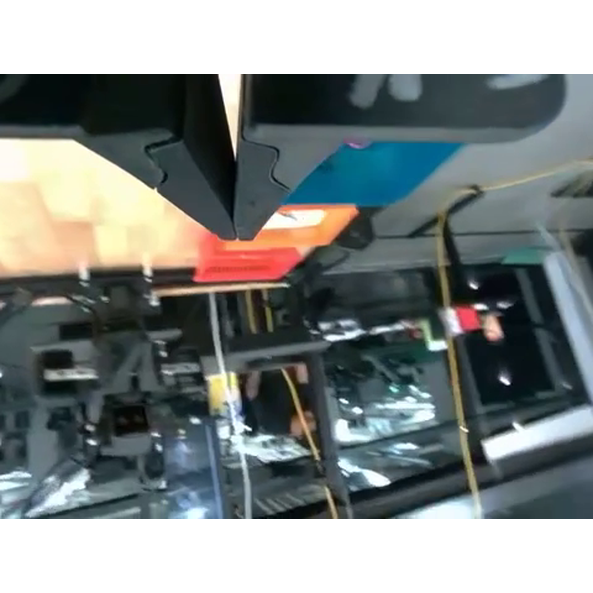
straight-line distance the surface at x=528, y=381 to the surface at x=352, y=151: 4.6 meters.
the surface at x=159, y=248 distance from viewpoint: 0.6 meters.
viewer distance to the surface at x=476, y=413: 4.0 meters.
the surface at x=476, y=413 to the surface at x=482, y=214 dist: 1.9 meters.
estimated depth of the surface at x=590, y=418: 4.2 meters.
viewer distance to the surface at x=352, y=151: 0.5 meters.
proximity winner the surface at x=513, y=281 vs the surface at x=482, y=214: The surface at x=482, y=214.
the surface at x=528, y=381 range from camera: 4.3 meters.
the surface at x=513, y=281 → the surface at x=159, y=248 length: 4.9 meters.
